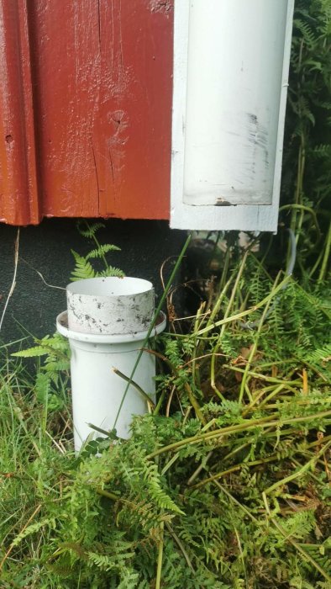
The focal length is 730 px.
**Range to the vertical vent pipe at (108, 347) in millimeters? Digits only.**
907

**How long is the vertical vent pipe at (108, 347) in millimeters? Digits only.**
200

